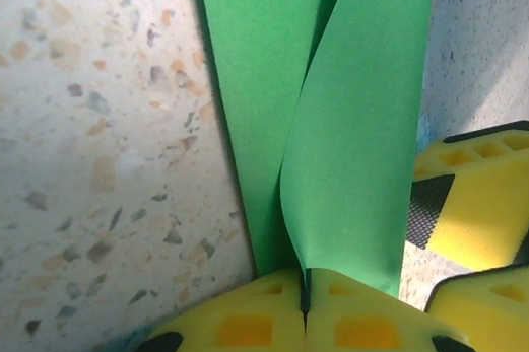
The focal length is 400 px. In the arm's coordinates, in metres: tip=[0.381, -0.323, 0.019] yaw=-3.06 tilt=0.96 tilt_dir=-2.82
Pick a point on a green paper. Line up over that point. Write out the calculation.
Green paper: at (346, 176)
Where the gripper would land: (284, 280)
Gap right in the picture ≈ 0.019 m
Gap up in the picture ≈ 0.024 m
Picture right, in the arm's axes = (cos(yaw), sin(yaw)) = (cos(-3.06), sin(-3.06)) = (-0.997, -0.082)
Picture up, in the arm's axes = (-sin(yaw), cos(yaw)) = (0.082, -0.997)
Move = gap right × picture right + gap up × picture up = 0.019 × (-0.997, -0.082) + 0.024 × (0.082, -0.997) = (-0.017, -0.025) m
Goal = tip + move = (0.381, -0.323) + (-0.017, -0.025) = (0.364, -0.348) m
Length of the move = √((-0.017)² + (-0.025)²) = 0.030 m
Lined up before the move (within 0.02 m)? 0.030 ≥ 0.02, so no
